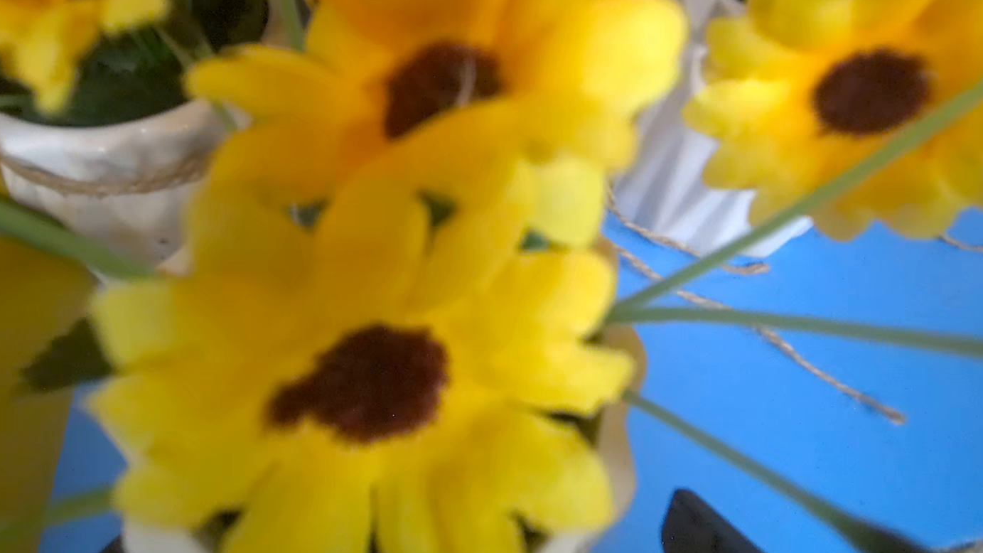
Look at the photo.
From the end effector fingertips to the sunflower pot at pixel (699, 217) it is 5.3 inches.
